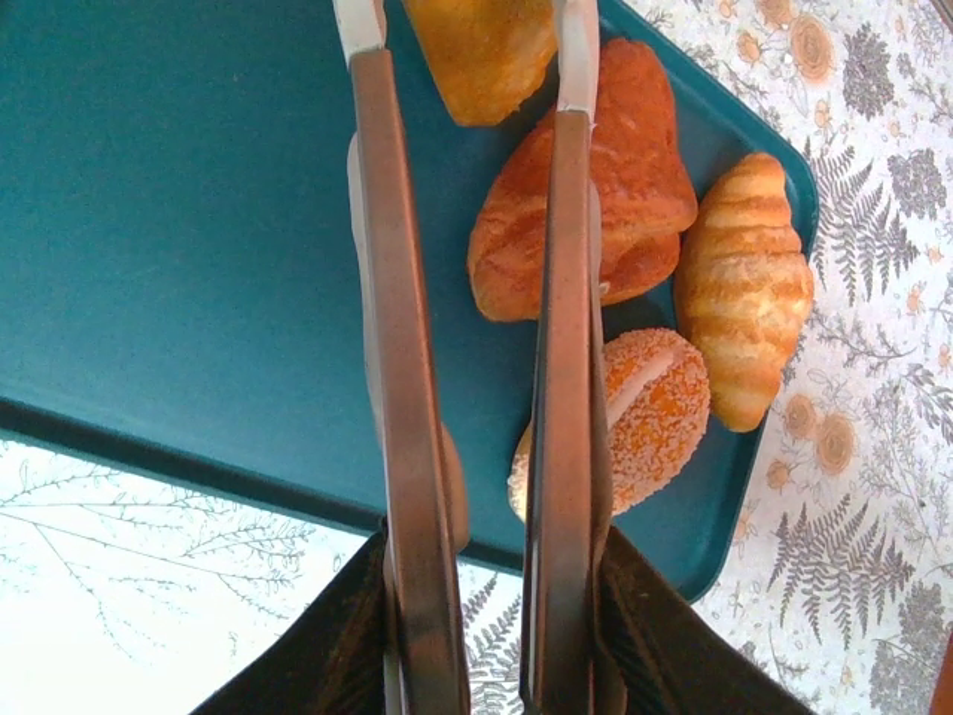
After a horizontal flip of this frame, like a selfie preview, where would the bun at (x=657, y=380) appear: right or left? left
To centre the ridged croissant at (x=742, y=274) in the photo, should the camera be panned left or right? right
